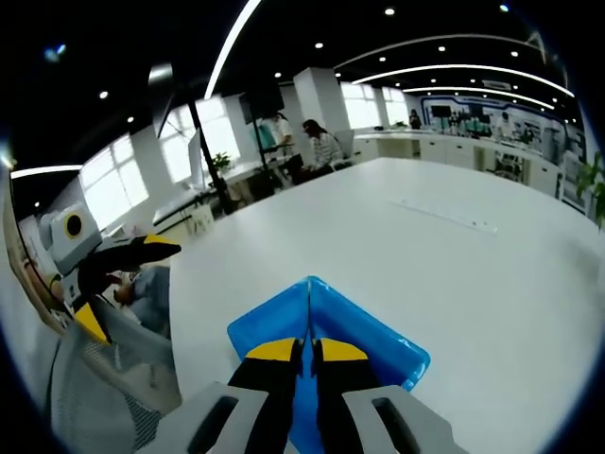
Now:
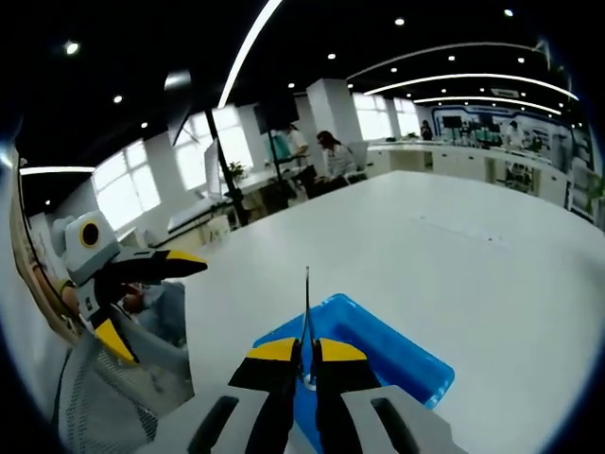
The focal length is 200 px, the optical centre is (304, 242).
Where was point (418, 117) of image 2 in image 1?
[407, 106]
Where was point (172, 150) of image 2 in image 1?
[158, 144]
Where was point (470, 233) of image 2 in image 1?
[453, 217]
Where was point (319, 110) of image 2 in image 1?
[306, 99]
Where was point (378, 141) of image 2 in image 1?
[366, 130]
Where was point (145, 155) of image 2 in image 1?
[131, 150]
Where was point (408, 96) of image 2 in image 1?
[397, 85]
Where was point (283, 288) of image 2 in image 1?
[262, 274]
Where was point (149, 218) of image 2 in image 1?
[137, 213]
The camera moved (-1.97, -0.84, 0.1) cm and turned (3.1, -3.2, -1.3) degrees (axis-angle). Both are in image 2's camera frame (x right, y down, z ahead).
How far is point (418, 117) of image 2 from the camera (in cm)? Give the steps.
In image 1: (407, 106)
Lens distortion: too large to triangulate
Depth by eye ≈ 512.8 cm
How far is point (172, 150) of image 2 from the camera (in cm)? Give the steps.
In image 1: (158, 144)
Lens distortion: too large to triangulate
Depth by eye ≈ 307.5 cm
